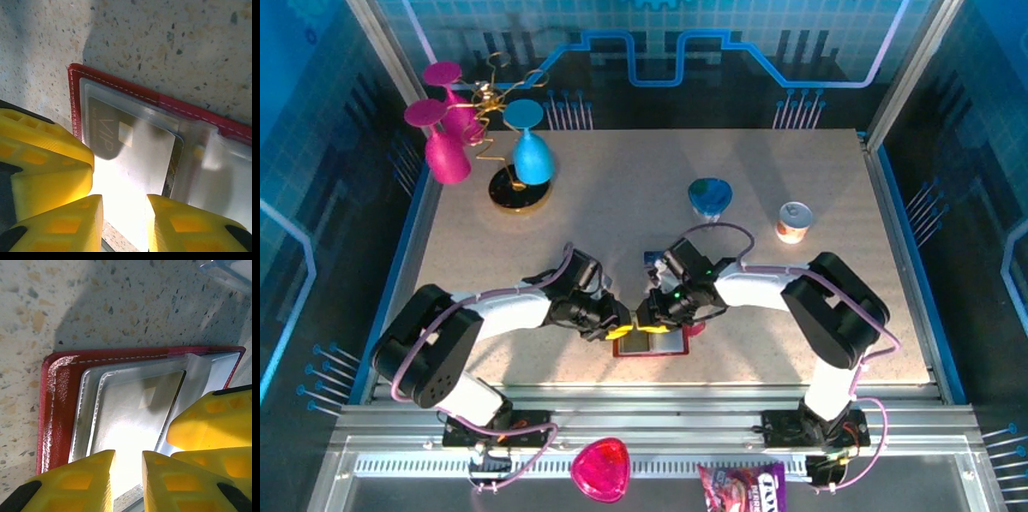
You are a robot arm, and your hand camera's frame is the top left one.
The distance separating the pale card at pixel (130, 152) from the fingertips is 2.5 centimetres.
